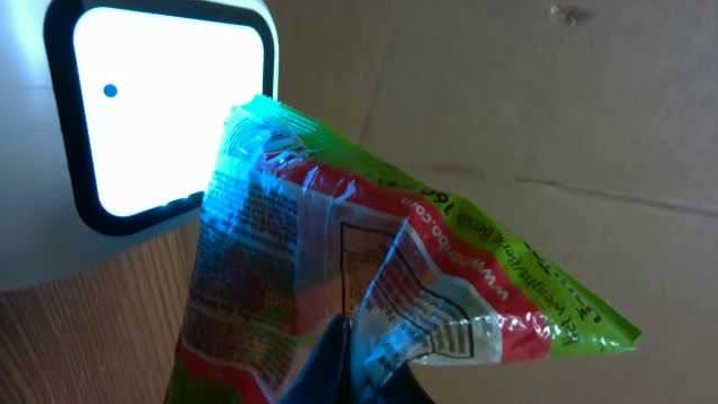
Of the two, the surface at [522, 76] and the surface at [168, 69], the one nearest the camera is the surface at [168, 69].
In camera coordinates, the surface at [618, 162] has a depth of 22.8 centimetres.
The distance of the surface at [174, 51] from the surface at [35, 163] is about 5.1 centimetres.
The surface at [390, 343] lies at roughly 7.6 centimetres from the camera.
